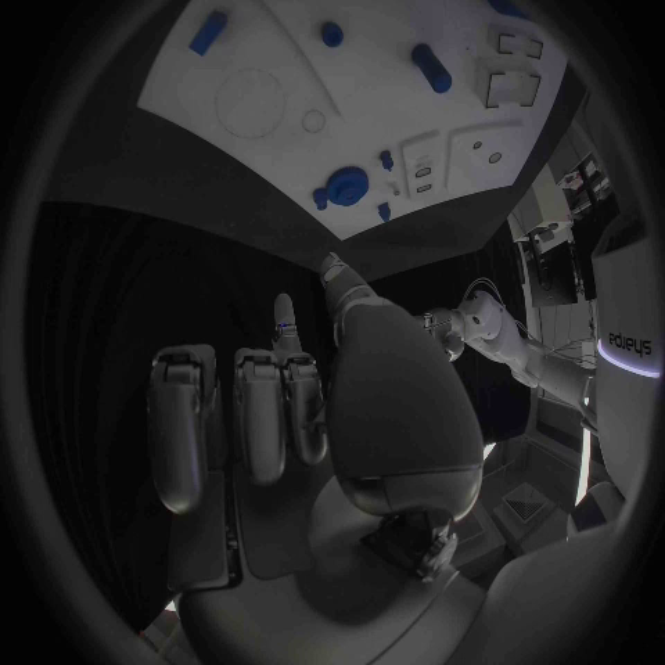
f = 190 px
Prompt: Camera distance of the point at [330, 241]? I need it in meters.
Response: Approximately 0.407 meters

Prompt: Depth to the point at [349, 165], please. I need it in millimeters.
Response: Approximately 205 millimeters

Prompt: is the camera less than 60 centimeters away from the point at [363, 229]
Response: Yes

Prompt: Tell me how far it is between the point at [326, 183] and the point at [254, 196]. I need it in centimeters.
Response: Approximately 10.3 centimeters

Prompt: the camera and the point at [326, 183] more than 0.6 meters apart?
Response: No

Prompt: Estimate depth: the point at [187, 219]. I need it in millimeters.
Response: Approximately 216 millimeters

